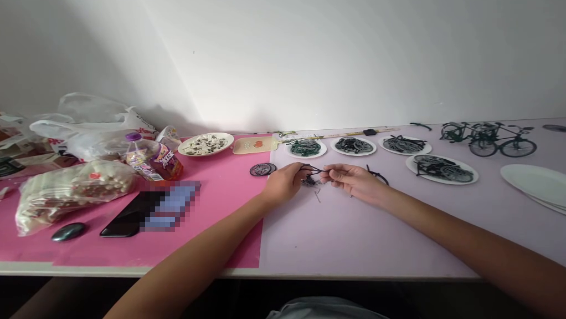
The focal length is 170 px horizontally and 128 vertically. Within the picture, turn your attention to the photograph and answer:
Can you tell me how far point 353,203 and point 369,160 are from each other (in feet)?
0.70

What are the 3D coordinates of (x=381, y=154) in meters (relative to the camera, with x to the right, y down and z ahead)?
(0.316, -0.023, 0.569)

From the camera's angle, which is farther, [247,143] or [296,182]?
[247,143]

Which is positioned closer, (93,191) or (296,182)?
(296,182)

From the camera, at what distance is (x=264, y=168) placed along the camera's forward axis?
0.53 meters

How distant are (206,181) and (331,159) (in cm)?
39.3

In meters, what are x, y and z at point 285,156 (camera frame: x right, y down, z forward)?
(0.009, -0.016, 0.593)

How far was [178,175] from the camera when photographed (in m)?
0.54

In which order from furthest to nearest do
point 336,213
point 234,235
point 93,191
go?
1. point 93,191
2. point 336,213
3. point 234,235

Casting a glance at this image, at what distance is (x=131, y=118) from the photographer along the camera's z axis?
0.63 meters

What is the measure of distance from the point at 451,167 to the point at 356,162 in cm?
23.5

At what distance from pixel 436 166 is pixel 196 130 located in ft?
2.95

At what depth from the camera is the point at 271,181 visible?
0.39 metres

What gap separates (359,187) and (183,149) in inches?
23.55

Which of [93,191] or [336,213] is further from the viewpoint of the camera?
[93,191]

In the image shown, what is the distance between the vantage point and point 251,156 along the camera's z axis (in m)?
0.62

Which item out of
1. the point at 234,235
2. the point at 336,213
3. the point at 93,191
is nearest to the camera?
the point at 234,235

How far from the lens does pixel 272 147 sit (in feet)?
2.15

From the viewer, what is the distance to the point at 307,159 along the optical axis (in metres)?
0.57

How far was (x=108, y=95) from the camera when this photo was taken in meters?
0.66

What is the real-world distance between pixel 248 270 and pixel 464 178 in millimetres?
566

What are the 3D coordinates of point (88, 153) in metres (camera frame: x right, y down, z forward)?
(-0.636, -0.028, 0.547)

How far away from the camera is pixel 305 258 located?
12.91 inches
